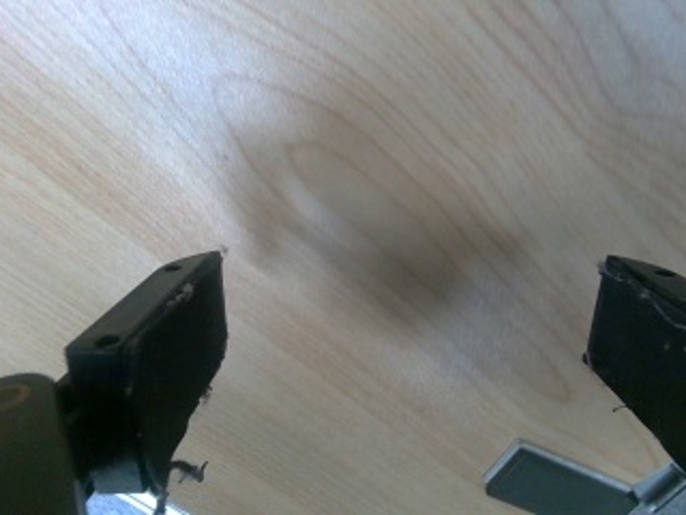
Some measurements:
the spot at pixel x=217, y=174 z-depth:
11.3 centimeters
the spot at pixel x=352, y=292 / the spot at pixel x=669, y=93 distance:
8.6 centimeters
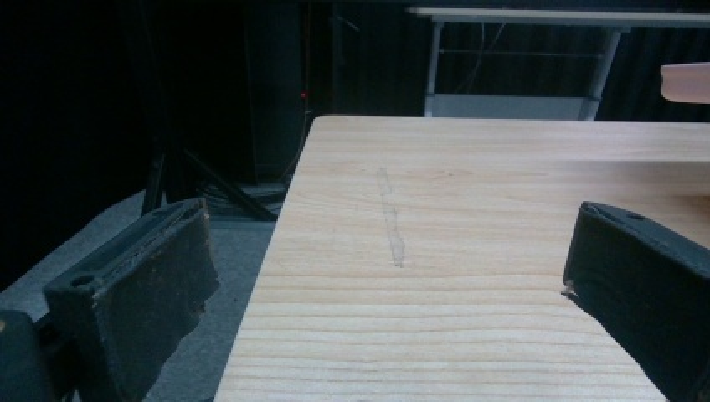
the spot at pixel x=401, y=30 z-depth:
130.8 centimeters
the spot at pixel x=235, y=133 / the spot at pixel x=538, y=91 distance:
115.7 centimeters
